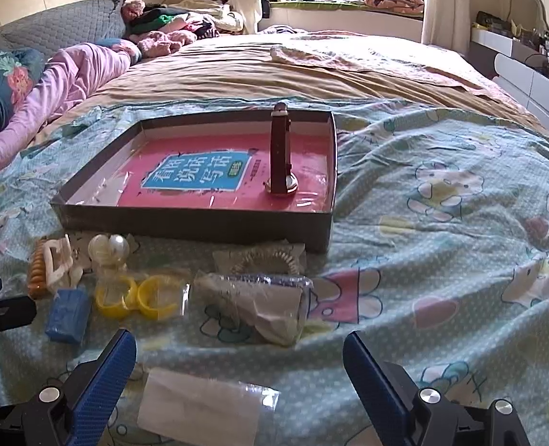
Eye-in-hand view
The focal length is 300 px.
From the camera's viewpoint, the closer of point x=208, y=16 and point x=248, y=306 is point x=248, y=306.
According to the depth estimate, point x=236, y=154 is 36.2 centimeters from the camera.
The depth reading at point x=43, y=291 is 20.2 centimeters.
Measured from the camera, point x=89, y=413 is 6.0 centimeters away.
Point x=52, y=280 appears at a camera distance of 18.9 centimeters.
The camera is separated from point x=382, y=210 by 27.3 centimeters.
